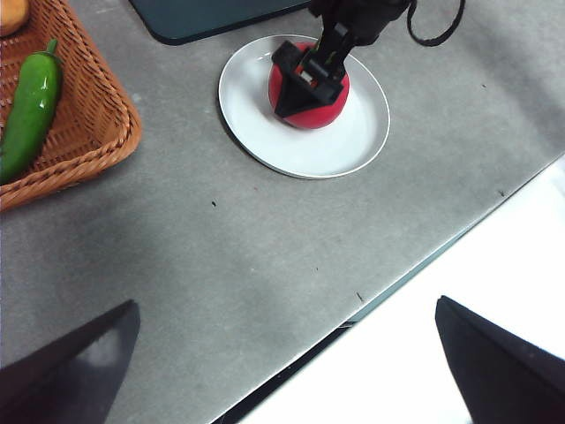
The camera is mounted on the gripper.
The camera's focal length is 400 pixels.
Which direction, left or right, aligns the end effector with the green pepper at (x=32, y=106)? left
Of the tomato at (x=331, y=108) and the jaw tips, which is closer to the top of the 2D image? The tomato at (x=331, y=108)
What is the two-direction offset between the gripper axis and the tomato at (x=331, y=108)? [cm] right by 4.0, up by 3.0
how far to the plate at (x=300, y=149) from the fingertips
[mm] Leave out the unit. 304
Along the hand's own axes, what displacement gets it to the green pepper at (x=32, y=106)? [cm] left by 21.1, up by 3.7, forward by 23.4
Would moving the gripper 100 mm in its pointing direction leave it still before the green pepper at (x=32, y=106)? Yes
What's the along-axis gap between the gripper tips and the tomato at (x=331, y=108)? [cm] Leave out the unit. 29.4
